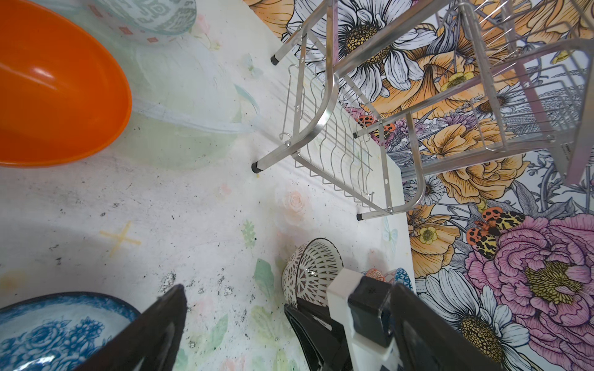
Assess if the surface at (282, 38) is at a larger distance from the camera than the surface at (183, 337). Yes.
Ranking the surface at (449, 295) and the surface at (243, 344) by distance from the camera, which comes out farther? surface at (449, 295)
Report the depth value at the surface at (229, 88). Use inches. Number only. 12.8
Tell me how far into the scene the surface at (320, 75) sits, measured from the camera. Use inches. Number only. 21.6
distance from camera to the surface at (100, 275)? Use inches. Number only. 7.1
what is distance between the surface at (229, 88) and the surface at (320, 75)
Use inches. Number only. 12.3
Find the distance between the surface at (243, 344) and the surface at (449, 295). Use inches. Number only. 28.8
